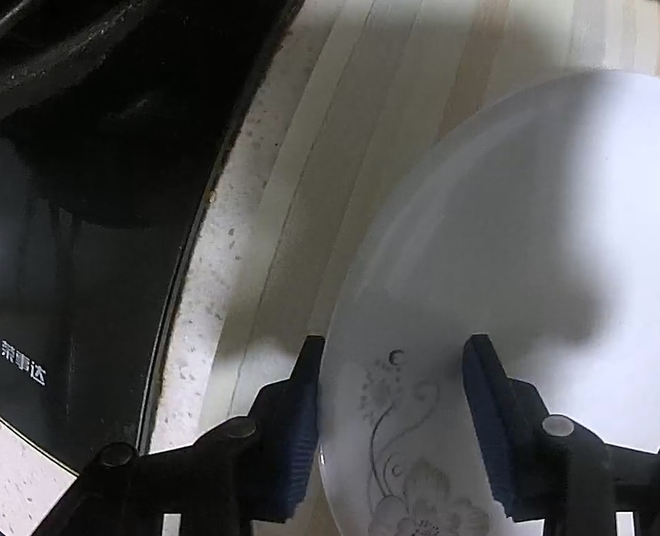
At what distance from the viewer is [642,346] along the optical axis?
0.391ft

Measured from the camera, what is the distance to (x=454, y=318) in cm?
11.2

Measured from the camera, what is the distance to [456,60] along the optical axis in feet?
0.396

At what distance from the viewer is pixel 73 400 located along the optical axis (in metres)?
0.130

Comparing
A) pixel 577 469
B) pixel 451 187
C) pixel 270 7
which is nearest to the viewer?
pixel 577 469

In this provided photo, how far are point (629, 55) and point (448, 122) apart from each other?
0.081 m

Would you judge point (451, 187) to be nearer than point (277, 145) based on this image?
Yes

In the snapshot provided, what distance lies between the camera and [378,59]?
4.84 inches

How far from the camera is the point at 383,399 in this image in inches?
4.23

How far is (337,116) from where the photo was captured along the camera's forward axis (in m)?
0.125

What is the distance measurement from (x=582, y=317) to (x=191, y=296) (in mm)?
126

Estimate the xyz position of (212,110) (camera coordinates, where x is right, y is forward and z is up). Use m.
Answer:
(-0.039, 0.126, 0.049)

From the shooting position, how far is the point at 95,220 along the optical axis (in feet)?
0.421

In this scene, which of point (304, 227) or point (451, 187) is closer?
point (451, 187)

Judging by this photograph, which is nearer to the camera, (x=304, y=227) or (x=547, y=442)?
(x=547, y=442)

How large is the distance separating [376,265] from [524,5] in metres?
0.110

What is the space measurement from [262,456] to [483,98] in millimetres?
118

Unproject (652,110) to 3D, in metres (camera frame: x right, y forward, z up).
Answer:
(0.106, 0.104, 0.052)

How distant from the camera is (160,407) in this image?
130 millimetres

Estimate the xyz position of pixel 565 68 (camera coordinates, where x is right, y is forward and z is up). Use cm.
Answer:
(7.9, 11.6, 6.8)

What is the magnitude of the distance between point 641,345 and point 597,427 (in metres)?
0.033

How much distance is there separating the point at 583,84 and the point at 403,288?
80 mm

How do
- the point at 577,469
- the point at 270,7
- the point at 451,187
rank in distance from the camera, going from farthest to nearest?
the point at 270,7
the point at 451,187
the point at 577,469
